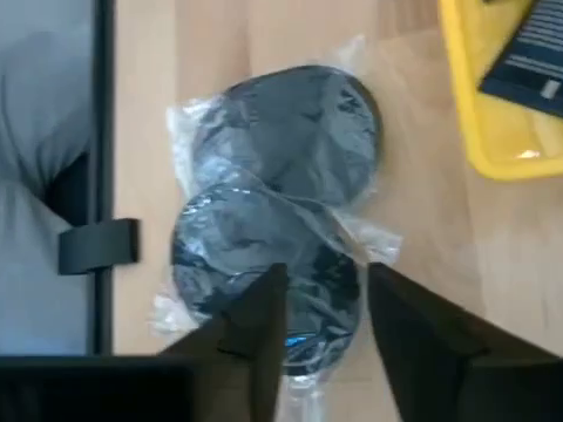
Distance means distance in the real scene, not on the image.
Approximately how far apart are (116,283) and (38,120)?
446mm

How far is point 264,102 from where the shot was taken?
18.5 centimetres

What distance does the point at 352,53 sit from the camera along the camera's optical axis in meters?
0.179

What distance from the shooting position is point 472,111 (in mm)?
106

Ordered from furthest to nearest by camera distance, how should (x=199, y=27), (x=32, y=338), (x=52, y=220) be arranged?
(x=52, y=220)
(x=32, y=338)
(x=199, y=27)

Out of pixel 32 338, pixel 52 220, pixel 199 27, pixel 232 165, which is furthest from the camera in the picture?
pixel 52 220

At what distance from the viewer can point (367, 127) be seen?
0.539 feet

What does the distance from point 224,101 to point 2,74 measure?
0.530 m

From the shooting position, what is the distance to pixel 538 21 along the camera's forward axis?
14.0 centimetres

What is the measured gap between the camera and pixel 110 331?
0.204 meters

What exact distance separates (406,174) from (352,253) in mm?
42

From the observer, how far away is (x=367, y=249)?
162 millimetres

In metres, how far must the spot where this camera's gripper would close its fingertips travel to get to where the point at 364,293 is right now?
0.056

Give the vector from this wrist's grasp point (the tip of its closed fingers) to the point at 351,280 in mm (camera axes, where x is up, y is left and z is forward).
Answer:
(-10, -17, 49)

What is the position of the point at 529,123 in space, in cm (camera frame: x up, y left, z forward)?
(3.4, -9.6, 14.3)

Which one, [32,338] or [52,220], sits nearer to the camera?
[32,338]

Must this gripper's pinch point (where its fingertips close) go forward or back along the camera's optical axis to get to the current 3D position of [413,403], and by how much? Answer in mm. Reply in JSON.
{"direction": "back", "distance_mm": 34}

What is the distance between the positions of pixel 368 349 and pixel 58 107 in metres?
0.558

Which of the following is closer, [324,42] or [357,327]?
[357,327]

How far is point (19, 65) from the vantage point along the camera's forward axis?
21.82 inches

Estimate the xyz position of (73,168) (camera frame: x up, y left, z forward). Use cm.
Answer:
(6.2, 29.9, 54.8)

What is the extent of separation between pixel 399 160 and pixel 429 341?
111 mm

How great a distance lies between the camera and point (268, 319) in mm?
71

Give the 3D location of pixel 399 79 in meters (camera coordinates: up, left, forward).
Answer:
(0.060, -0.053, 0.170)

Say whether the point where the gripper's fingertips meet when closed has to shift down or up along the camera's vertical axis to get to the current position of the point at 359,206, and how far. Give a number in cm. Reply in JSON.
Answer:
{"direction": "up", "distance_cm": 2.1}

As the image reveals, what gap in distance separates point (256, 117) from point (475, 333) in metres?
0.145
